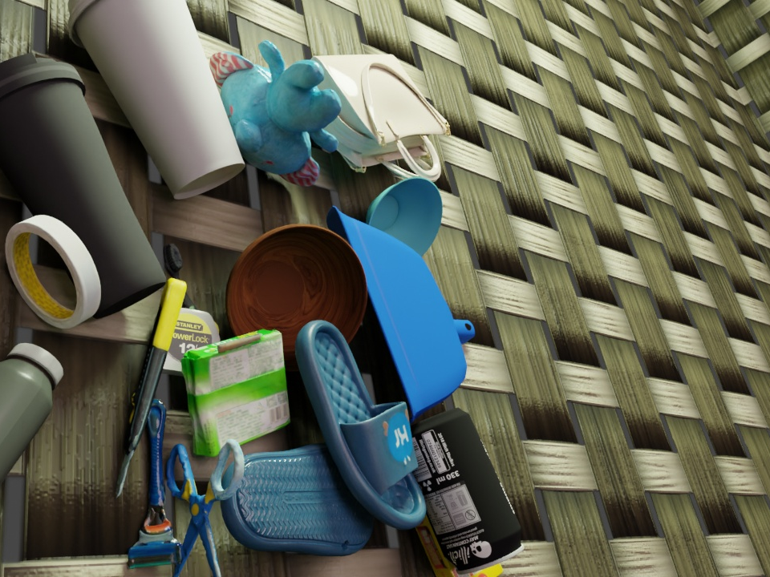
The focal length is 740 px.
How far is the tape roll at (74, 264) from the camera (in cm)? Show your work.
Opposite edges: (27, 218), (80, 324)
True span parallel to the image plane ≈ 9.6 cm
Span in pixels = √((80 − 27)² + (324 − 218)²) = 119 px
Distance from the camera = focal length × true span ÷ span in pixels = 740 × 9.6 ÷ 119 = 59.7 cm
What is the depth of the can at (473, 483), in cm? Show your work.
Opposite edges: (422, 420), (484, 571)
True span parallel to the image plane ≈ 16.3 cm
Span in pixels = √((484 − 422)² + (571 − 420)²) = 163 px
Distance from the camera = focal length × true span ÷ span in pixels = 740 × 16.3 ÷ 163 = 74.0 cm
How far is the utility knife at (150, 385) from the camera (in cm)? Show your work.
Opposite edges: (177, 279), (121, 493)
True span parallel to the image plane ≈ 19.0 cm
Span in pixels = √((177 − 121)² + (493 − 279)²) = 221 px
Distance from the camera = focal length × true span ÷ span in pixels = 740 × 19.0 ÷ 221 = 63.6 cm
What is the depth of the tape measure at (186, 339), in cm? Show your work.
Opposite edges: (198, 309), (179, 374)
True span parallel to the image plane ≈ 6.2 cm
Span in pixels = √((198 − 179)² + (374 − 309)²) = 68 px
Distance from the camera = focal length × true span ÷ span in pixels = 740 × 6.2 ÷ 68 = 67.5 cm
